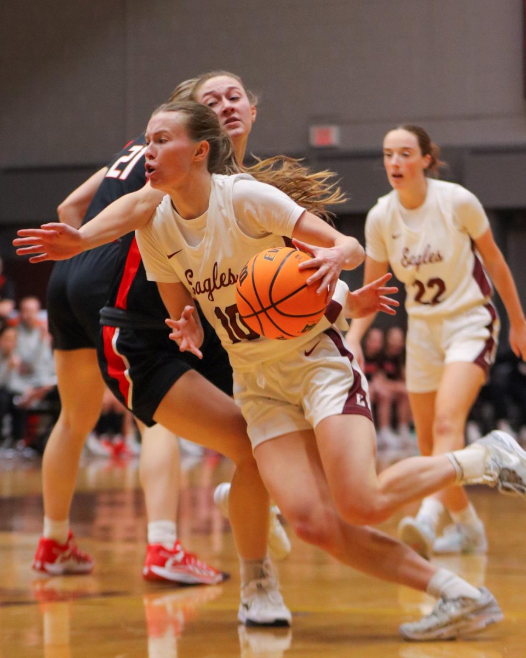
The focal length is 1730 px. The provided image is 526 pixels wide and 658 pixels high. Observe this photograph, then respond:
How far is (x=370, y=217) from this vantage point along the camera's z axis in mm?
8464

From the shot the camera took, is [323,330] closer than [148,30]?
Yes

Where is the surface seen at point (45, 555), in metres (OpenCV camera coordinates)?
(-0.88, 0.91, 6.98)

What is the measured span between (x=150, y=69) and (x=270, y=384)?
1836 cm

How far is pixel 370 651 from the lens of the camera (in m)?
4.75

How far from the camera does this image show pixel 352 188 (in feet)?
70.9

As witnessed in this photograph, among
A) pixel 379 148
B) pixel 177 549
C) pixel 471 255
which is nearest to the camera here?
pixel 177 549

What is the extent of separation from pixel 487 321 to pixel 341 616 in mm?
2787

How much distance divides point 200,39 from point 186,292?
57.8ft

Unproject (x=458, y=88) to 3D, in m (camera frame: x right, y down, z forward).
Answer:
(2.40, -2.95, 21.16)

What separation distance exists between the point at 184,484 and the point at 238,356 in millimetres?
7364

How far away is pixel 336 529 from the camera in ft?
16.4

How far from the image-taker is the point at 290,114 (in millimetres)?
22374

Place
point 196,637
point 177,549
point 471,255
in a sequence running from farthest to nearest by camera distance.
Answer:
point 471,255, point 177,549, point 196,637

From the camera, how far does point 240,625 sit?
5399 mm

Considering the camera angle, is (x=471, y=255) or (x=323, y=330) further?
(x=471, y=255)

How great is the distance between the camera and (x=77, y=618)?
5.55 meters

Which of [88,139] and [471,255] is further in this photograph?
[88,139]

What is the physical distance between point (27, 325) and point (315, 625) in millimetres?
12608

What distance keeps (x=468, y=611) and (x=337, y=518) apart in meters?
0.46

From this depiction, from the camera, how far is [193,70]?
22.8 metres

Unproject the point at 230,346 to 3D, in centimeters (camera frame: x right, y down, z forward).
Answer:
(-10, 5, 530)

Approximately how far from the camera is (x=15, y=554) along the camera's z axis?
25.2 ft
